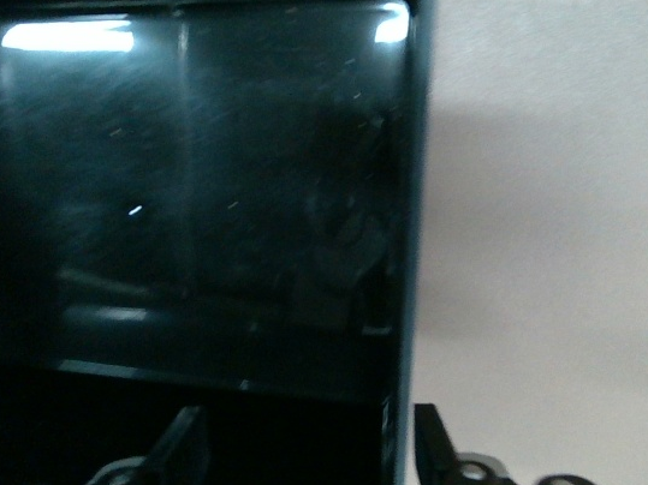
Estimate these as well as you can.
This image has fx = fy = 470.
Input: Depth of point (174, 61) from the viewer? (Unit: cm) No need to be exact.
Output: It's 25 centimetres away.
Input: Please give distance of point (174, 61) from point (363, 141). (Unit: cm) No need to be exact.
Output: 11 centimetres or so.
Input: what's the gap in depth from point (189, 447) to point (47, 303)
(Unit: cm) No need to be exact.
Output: by 19 centimetres
